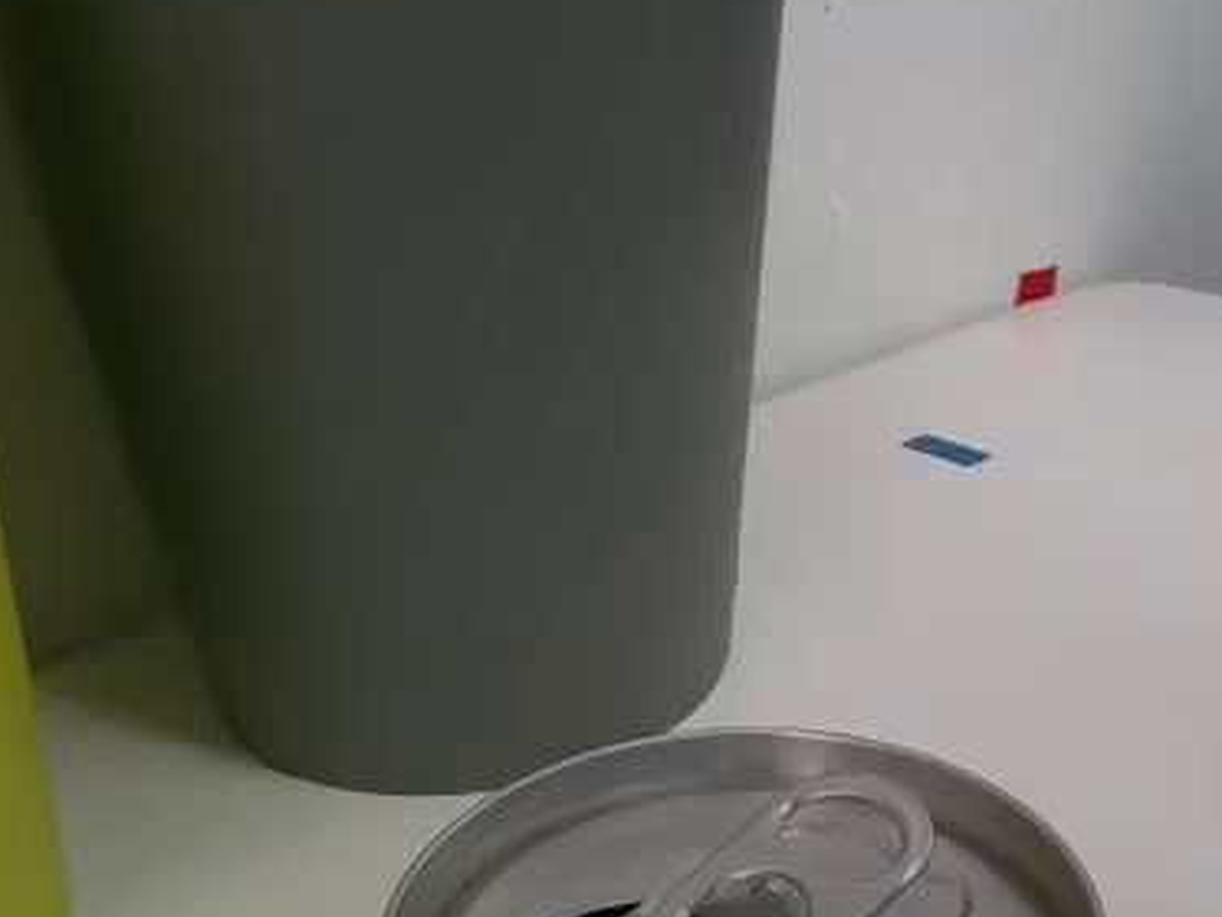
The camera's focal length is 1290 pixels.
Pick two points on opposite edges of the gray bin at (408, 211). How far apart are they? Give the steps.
True size ≈ 16.3 cm
Opposite edges: (62, 258), (758, 278)
Apparent size = √((758 - 62)² + (278 - 258)²) = 696 px
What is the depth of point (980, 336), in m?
0.703
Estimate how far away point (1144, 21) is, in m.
0.743
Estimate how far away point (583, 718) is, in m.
0.341
